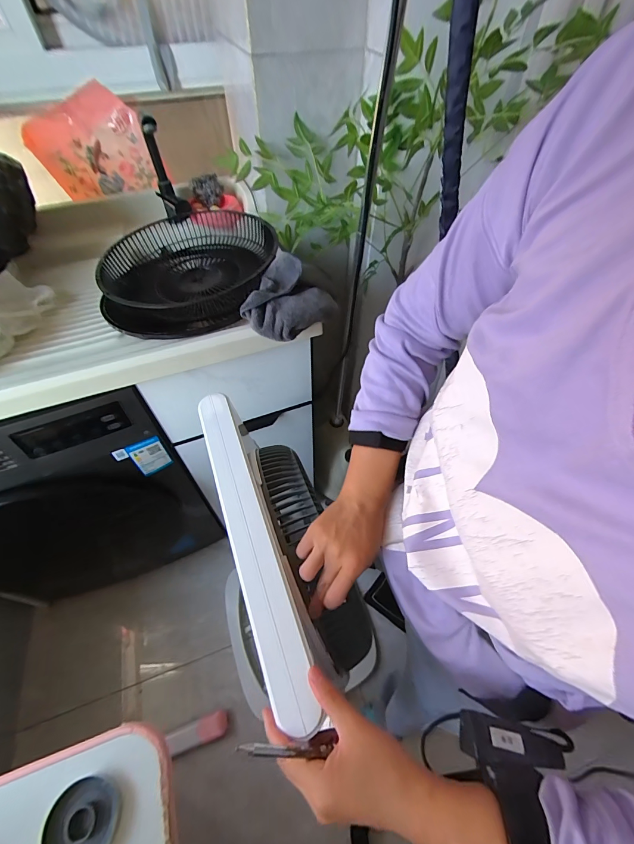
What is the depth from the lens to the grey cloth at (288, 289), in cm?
60.9
